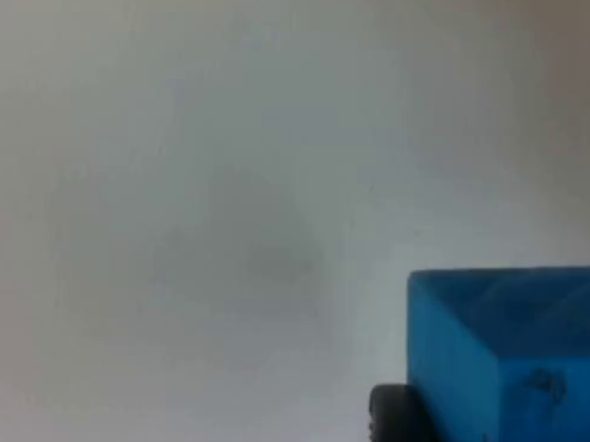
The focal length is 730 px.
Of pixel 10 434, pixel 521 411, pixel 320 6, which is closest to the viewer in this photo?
pixel 521 411

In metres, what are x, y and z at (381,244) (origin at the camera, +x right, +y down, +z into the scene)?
(0.028, 0.007, 0.234)

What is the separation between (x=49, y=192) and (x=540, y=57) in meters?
0.165

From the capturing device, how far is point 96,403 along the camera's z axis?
0.214m

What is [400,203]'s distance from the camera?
236mm

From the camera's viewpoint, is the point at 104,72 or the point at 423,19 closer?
the point at 104,72

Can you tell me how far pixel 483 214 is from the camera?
241 millimetres

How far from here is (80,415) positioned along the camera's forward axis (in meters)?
0.213

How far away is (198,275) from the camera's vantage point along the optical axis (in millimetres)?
222

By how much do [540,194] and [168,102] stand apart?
0.125 m

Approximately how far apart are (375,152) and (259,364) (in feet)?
0.252

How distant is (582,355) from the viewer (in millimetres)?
78

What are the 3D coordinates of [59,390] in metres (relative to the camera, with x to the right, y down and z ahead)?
(-0.068, 0.049, 0.212)

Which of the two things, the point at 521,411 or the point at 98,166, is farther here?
the point at 98,166

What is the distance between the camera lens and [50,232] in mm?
216

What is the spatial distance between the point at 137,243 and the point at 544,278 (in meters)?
0.136

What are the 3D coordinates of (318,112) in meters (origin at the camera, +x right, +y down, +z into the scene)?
(0.007, -0.034, 0.234)

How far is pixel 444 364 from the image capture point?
0.326ft

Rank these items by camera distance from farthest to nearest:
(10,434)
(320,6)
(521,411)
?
(320,6)
(10,434)
(521,411)

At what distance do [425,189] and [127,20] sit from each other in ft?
0.351

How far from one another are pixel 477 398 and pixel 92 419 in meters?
0.157

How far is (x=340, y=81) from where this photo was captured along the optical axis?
236 mm

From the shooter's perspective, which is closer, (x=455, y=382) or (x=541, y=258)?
(x=455, y=382)
